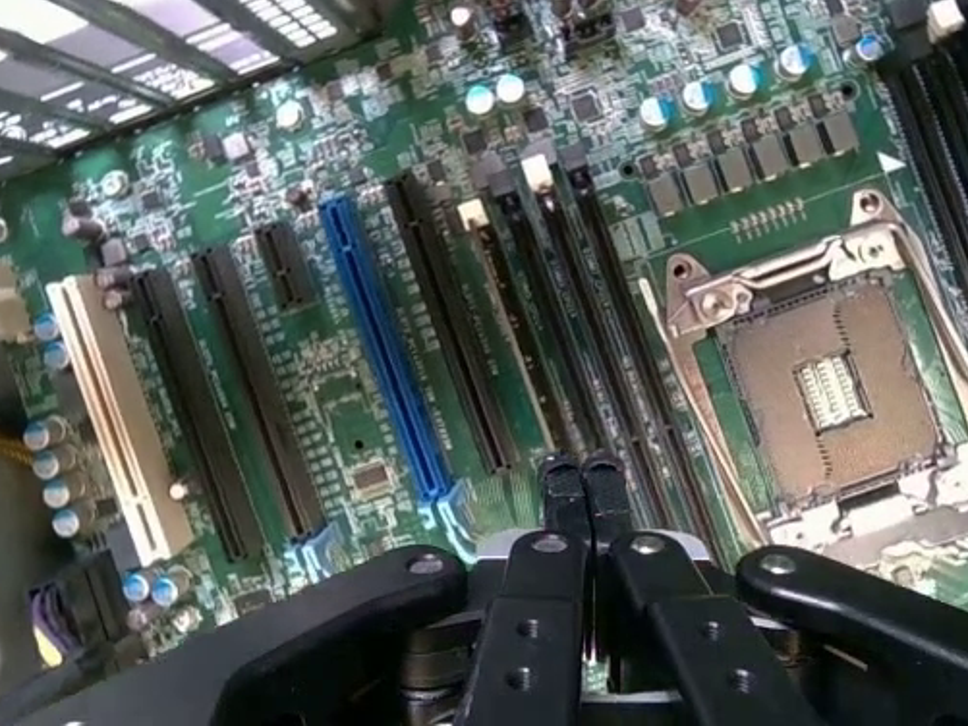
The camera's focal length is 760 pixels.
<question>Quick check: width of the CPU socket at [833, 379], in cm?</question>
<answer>7.9 centimetres.</answer>
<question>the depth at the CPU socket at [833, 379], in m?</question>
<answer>0.216 metres.</answer>
